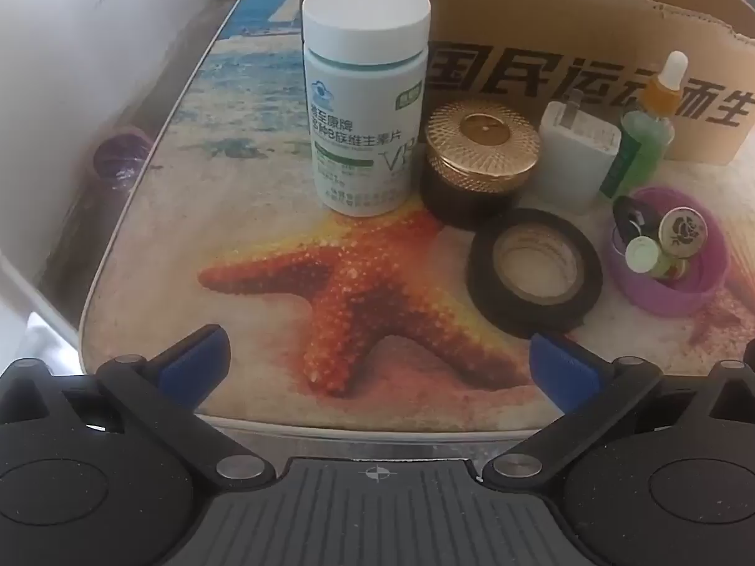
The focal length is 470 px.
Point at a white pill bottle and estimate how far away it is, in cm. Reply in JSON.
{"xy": [363, 104], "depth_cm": 17.8}
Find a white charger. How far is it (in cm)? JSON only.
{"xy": [575, 154], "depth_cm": 21.6}
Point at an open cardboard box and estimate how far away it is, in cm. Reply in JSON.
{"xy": [566, 17], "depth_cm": 19.9}
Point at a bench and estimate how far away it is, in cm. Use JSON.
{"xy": [266, 372], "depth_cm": 18.2}
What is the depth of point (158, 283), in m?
0.205
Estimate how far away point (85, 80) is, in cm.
81.0
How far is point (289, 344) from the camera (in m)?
0.190
